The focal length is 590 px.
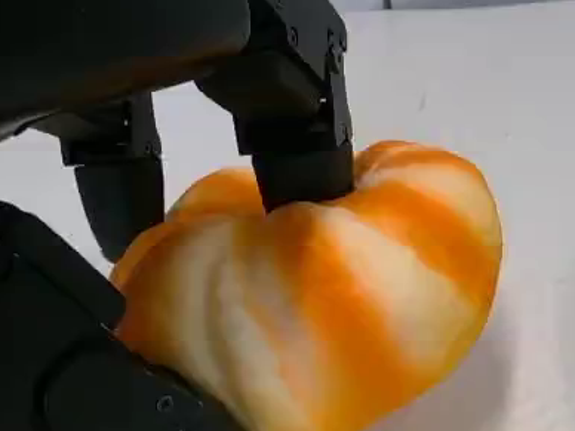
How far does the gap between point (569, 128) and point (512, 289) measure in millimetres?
123

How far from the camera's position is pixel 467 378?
179mm

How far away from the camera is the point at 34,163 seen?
15.61 inches

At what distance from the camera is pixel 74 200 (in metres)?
0.337

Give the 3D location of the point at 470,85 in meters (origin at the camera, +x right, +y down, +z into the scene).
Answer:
(0.108, -0.078, 0.350)

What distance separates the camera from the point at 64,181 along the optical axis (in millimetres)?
363

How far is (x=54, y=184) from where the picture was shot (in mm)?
361

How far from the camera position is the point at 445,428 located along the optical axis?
0.546 feet

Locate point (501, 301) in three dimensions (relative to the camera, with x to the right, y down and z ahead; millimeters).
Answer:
(72, 29, 202)

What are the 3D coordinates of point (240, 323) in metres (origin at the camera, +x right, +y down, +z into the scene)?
(-0.009, 0.021, 0.113)

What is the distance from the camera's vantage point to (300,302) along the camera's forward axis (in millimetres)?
116

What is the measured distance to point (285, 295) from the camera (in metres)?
0.117

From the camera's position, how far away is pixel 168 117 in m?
0.410

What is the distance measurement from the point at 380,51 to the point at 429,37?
37mm
